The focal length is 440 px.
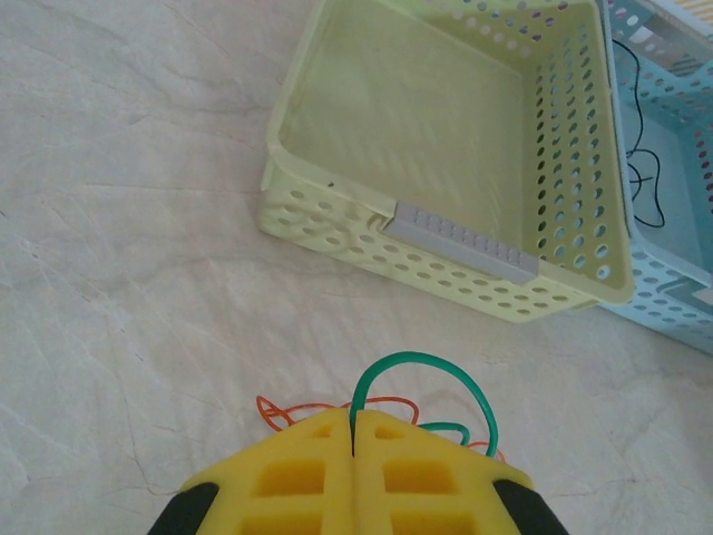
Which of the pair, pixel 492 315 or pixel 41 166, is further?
pixel 492 315

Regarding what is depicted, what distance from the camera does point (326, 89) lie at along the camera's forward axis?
1.050 feet

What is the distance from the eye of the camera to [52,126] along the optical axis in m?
0.24

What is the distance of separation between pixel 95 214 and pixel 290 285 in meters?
0.11

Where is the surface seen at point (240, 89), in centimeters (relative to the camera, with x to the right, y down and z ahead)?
(-7.5, -12.2, 29.6)

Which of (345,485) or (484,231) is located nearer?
(345,485)

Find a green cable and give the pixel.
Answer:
[414,359]

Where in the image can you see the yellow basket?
(368,217)

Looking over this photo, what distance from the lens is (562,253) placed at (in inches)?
11.44

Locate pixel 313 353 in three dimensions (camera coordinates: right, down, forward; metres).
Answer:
(-0.020, 0.047, 0.243)

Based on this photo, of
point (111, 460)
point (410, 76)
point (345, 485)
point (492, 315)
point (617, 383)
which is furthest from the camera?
point (410, 76)

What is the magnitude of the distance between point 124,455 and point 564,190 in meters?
0.31

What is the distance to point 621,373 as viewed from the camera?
0.32 m

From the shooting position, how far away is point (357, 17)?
0.36 m

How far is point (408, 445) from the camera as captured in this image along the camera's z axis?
7.4 cm

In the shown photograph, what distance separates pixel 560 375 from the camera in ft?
0.98

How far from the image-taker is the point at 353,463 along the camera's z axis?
69mm

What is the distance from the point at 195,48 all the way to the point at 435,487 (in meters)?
0.31

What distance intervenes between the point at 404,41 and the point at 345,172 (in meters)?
0.16
